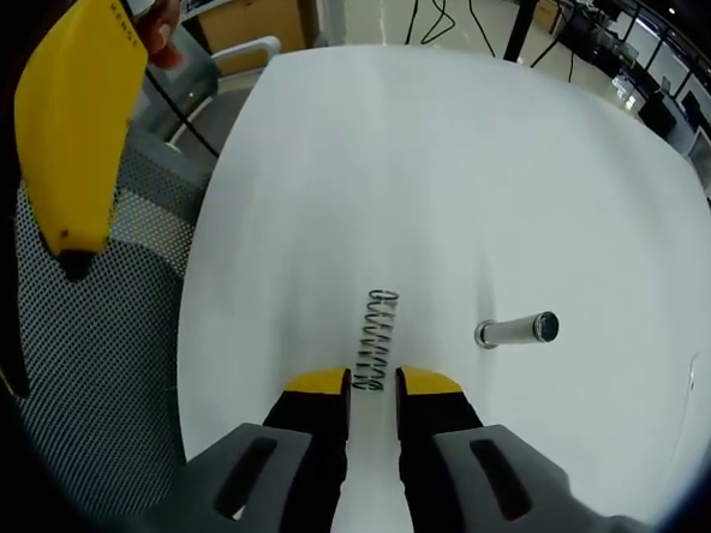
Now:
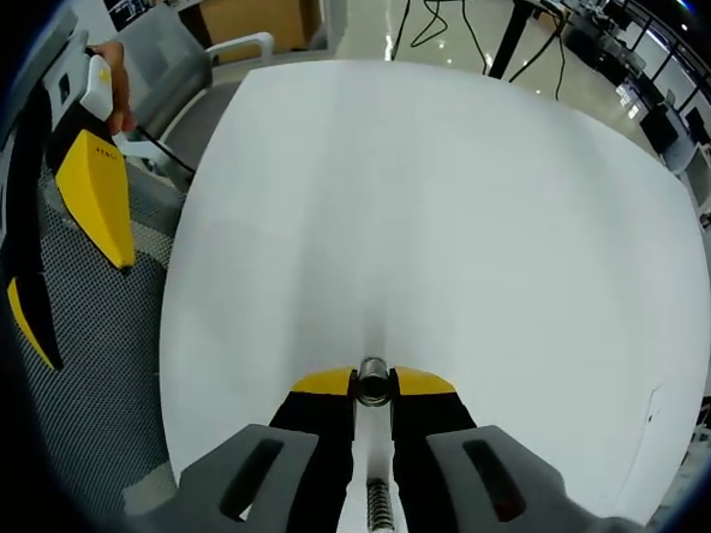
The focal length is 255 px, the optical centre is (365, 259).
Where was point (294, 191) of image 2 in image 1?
[337, 162]
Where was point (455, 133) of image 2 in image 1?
[491, 109]
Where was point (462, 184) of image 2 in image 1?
[508, 154]
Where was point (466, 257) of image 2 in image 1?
[526, 224]
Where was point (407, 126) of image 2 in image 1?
[444, 102]
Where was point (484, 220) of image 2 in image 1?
[535, 188]
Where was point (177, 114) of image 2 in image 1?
[182, 123]
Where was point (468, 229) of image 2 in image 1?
[523, 197]
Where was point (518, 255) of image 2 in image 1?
[570, 221]
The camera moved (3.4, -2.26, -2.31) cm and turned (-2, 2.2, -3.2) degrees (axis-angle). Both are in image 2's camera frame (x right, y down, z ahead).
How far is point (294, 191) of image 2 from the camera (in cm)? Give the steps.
Match in image 1: (337, 162)
Lens distortion: small
Corrected for the turn = (337, 162) rotated by (2, -2.2, 3.2) degrees = (332, 149)
Shift in y = 149 - 191 = -42 px
Pixels from centre = 149 - 259 = -110 px
Depth = (focal length · move down - pixels from centre · move ahead) / shift = (255 · (-2.26) - (-110) · (-2.31)) / (-42) = (-576.3 - 254.1) / (-42) = -830.4 / (-42) = 19.8 cm
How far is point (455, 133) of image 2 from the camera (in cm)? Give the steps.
Match in image 1: (491, 109)
Lens distortion: too large to triangulate
Depth by eye ≈ 21.5 cm
